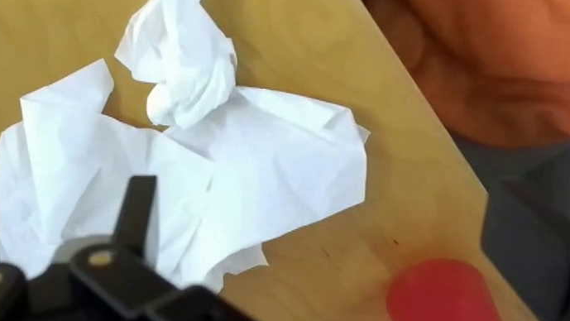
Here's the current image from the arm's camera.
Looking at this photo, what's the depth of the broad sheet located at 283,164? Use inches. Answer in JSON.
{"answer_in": 15}
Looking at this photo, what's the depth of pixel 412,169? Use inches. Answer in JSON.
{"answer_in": 17}
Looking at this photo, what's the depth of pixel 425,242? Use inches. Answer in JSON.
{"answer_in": 18}
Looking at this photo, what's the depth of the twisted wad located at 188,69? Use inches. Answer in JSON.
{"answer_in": 14}
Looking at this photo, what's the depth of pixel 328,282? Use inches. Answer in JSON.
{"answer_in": 19}
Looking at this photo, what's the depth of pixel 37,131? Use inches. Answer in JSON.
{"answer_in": 14}
